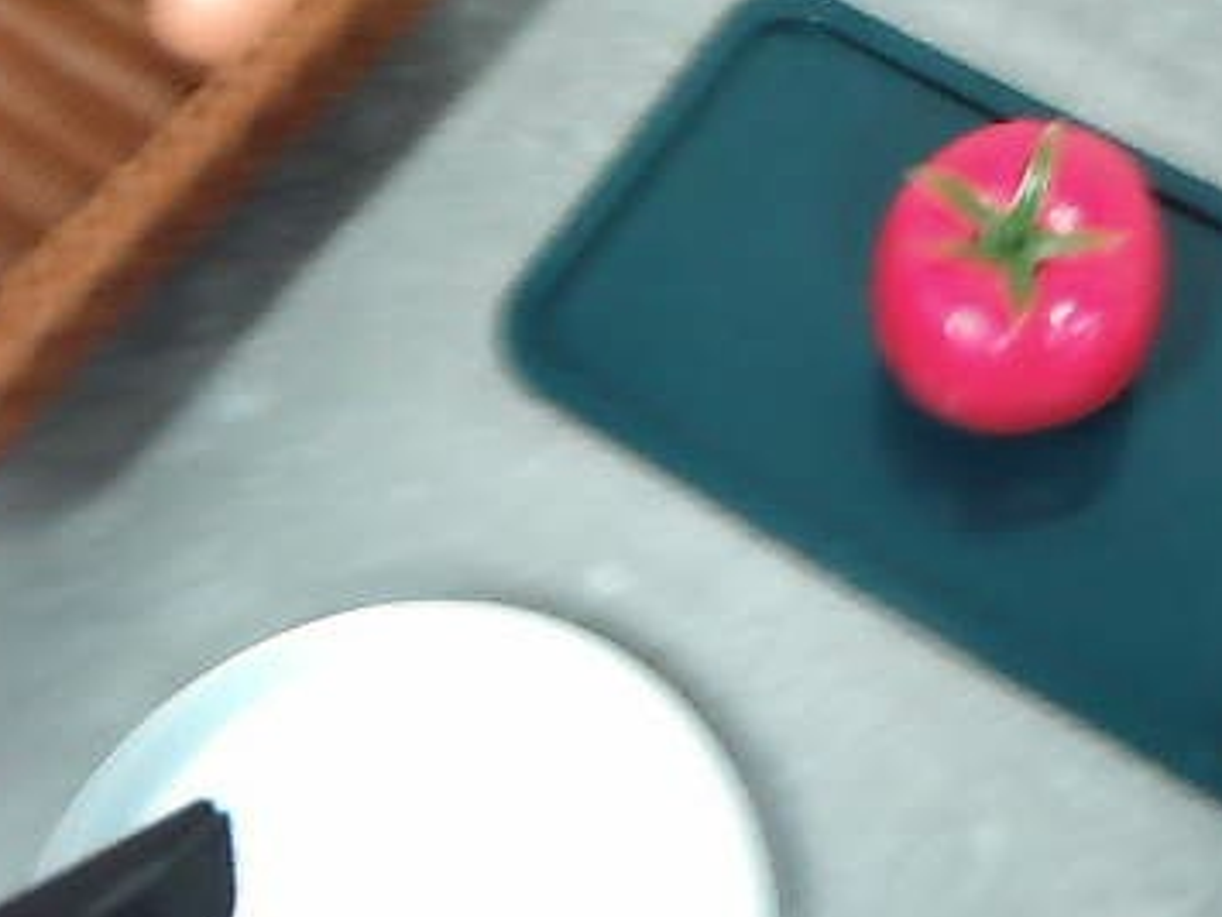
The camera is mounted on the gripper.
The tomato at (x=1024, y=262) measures 7.4 centimeters across.
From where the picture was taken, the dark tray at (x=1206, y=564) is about 41.9 centimeters away.
